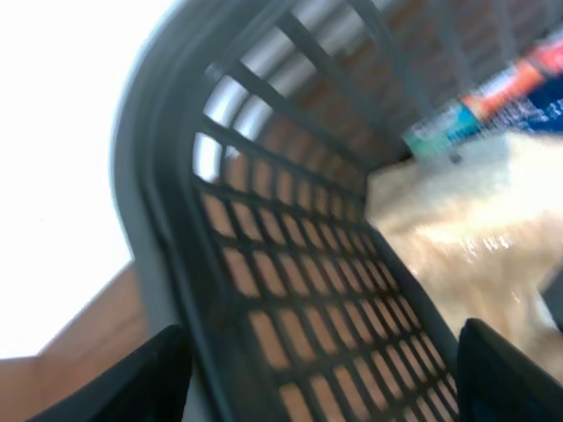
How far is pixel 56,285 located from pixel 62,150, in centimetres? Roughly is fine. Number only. 27
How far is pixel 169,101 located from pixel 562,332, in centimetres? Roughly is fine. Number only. 33
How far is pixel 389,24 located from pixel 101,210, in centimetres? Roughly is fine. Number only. 42
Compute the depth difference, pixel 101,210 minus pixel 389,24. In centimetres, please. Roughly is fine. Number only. 27
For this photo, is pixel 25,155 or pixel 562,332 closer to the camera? pixel 562,332
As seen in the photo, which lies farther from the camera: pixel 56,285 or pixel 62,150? pixel 56,285
